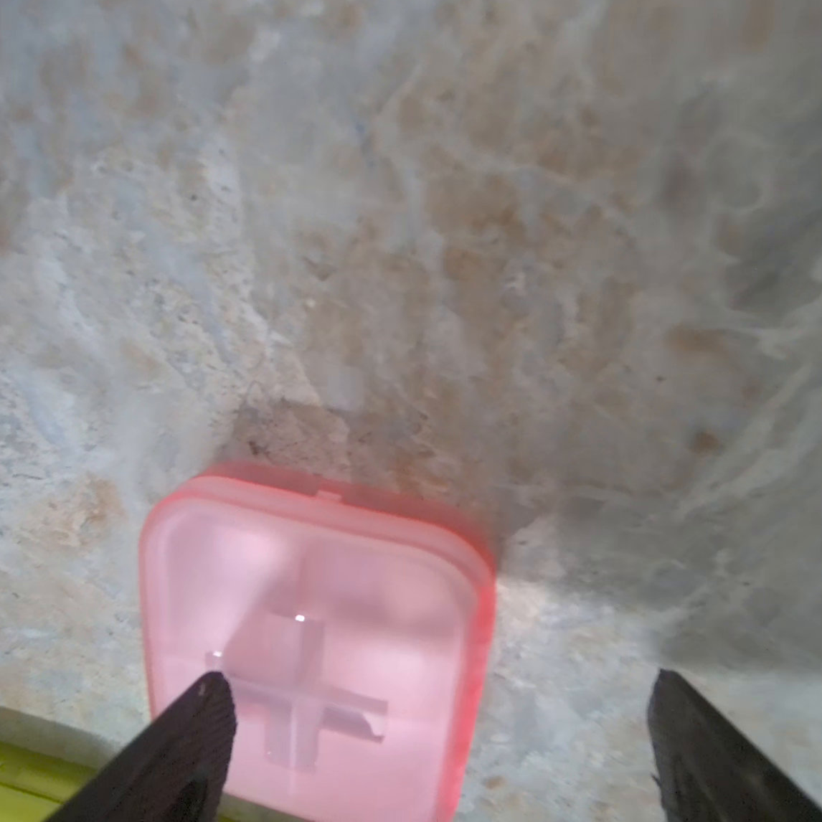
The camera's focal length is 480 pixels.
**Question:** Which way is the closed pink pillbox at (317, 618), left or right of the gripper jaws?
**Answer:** left

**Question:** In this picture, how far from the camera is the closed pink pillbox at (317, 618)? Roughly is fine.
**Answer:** 10 cm

